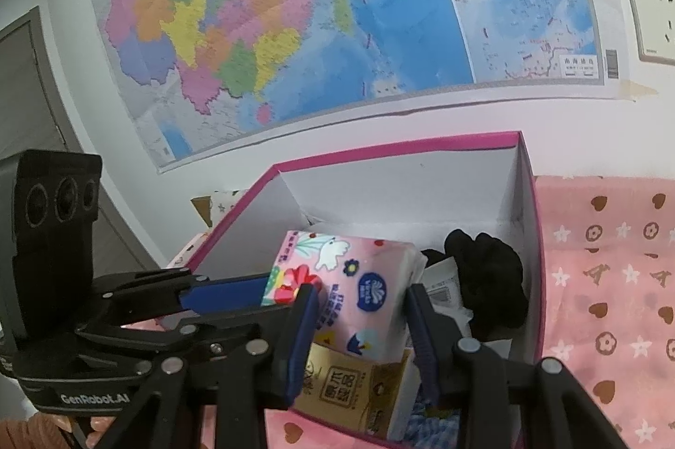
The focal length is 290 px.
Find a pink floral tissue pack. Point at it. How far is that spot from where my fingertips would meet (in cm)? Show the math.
Where the fingertips would meet: at (361, 299), depth ≈ 12.9 cm
Pink floral tissue pack: at (352, 286), depth ≈ 12.1 cm
Forward = object depth − fingertip depth = 12.1 − 12.9 = -0.8 cm
Right of the fingertips ≈ -0.4 cm
Down from the fingertips ≈ -0.8 cm
Straight-line distance = √(forward² + right² + down²) = √((-0.8)² + (-0.4)² + (-0.8)²) = 1.2 cm
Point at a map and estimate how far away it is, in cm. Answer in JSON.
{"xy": [323, 20], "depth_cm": 24.7}
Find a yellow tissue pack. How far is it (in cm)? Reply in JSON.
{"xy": [348, 389], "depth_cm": 13.7}
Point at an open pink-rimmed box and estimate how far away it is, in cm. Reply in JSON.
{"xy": [399, 148], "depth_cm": 27.3}
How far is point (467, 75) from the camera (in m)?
0.232
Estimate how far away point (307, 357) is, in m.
0.087
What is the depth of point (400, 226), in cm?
34.0
